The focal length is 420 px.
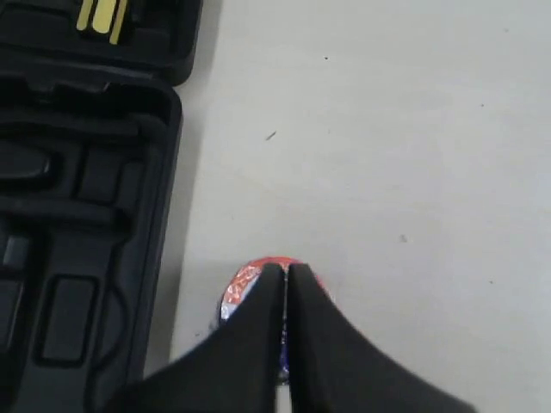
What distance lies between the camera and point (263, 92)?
247 mm

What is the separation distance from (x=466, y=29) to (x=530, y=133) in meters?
0.078

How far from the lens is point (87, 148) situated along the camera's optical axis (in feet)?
0.667

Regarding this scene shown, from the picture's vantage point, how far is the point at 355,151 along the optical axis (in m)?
0.244

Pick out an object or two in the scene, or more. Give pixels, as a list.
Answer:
- roll (241, 287)

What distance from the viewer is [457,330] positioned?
8.74 inches

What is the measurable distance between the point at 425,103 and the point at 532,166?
7.3 cm

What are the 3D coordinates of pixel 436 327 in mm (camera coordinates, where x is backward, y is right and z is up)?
(-221, 83, -72)

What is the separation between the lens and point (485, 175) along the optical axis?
9.82 inches

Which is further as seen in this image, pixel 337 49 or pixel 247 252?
pixel 337 49

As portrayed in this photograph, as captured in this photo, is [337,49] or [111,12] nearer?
[111,12]

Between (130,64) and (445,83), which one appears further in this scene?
(445,83)

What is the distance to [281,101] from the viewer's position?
9.71 inches

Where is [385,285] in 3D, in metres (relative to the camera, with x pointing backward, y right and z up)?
(-0.224, 0.058, -0.051)

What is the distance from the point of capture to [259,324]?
8.2cm

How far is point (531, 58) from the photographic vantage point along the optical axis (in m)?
0.277

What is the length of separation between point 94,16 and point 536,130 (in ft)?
0.858

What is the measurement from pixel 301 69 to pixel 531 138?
0.146 m
